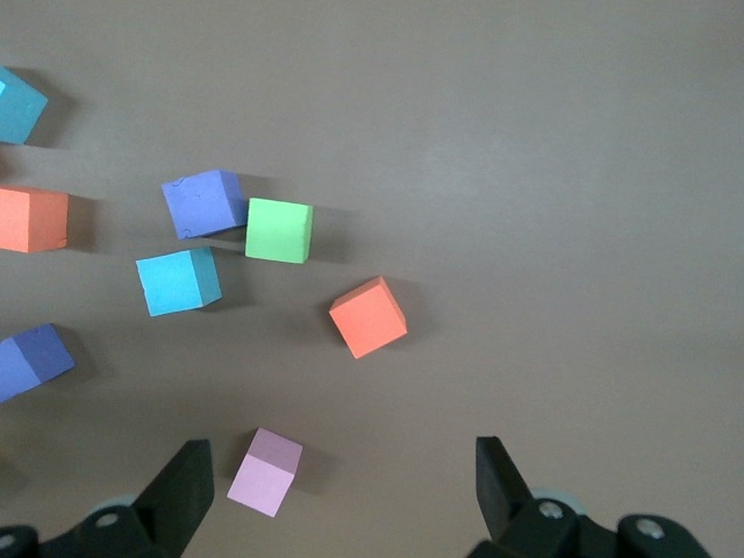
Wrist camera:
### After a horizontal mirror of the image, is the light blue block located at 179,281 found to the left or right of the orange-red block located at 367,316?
Right

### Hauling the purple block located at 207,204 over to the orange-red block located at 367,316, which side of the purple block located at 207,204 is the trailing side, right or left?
Left

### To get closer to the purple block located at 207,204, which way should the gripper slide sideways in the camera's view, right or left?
Left

